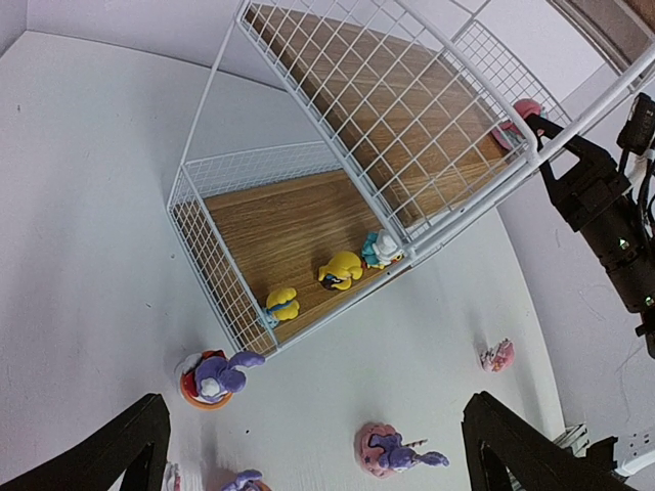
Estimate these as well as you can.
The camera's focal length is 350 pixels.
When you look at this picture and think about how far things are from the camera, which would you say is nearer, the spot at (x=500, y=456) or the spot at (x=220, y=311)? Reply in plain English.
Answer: Comparing the spot at (x=500, y=456) with the spot at (x=220, y=311), the nearer to the camera is the spot at (x=500, y=456).
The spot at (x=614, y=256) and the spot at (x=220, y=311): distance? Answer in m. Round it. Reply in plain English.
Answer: Measured point to point, the spot at (x=614, y=256) and the spot at (x=220, y=311) are 0.38 metres apart.
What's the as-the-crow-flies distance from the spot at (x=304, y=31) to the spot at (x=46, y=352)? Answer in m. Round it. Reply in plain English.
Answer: A straight line from the spot at (x=304, y=31) to the spot at (x=46, y=352) would be 0.34 metres long.
